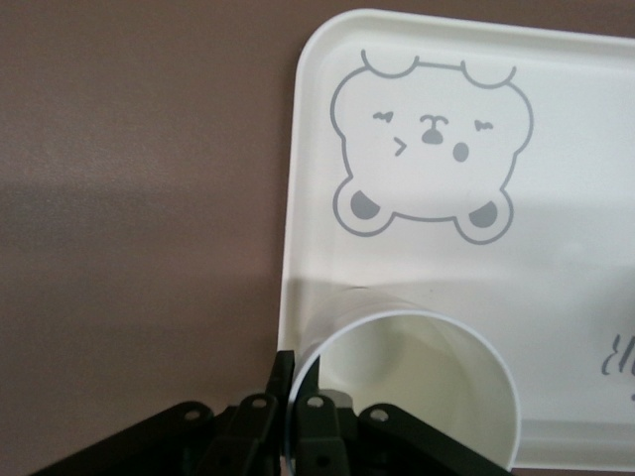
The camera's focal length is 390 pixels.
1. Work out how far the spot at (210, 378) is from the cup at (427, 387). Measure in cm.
11.1 centimeters
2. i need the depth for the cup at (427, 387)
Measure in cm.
18.9 centimeters
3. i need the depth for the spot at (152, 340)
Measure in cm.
19.6 centimeters
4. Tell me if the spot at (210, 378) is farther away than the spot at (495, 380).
yes
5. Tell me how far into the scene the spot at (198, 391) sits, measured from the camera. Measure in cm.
20.1 centimeters
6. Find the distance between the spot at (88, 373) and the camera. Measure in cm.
19.6 centimeters
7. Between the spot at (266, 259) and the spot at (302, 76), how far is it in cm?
8.9 centimeters
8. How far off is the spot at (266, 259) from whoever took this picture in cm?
19.5 centimeters
